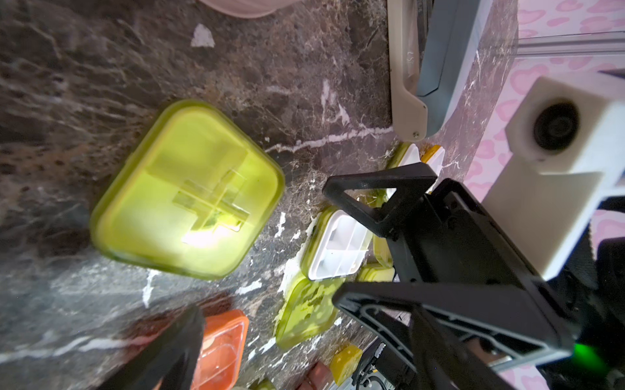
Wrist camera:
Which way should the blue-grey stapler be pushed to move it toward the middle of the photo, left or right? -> left
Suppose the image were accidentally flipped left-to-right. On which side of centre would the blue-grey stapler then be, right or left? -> left
